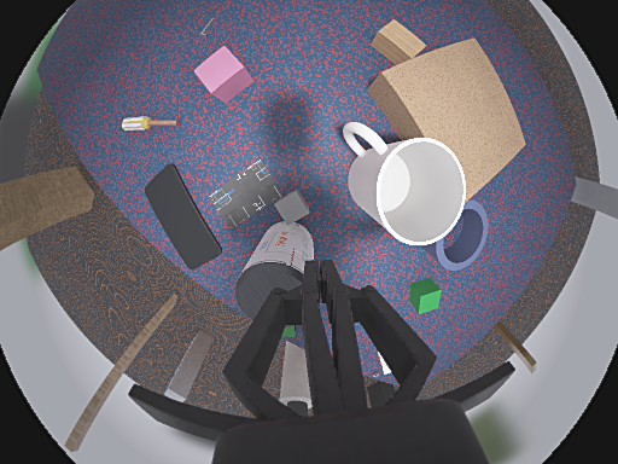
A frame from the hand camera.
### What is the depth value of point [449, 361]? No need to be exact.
Approximately 38 cm.

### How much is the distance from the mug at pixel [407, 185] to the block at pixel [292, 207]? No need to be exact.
Approximately 15 cm.

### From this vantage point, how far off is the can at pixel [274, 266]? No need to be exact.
Approximately 14 cm.

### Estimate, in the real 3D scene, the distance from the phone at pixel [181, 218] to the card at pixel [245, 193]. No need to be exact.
Approximately 10 cm.

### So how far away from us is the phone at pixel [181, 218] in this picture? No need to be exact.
Approximately 25 cm.

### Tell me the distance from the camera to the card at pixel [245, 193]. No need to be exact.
Approximately 25 cm.

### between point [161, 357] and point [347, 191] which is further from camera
Point [161, 357].

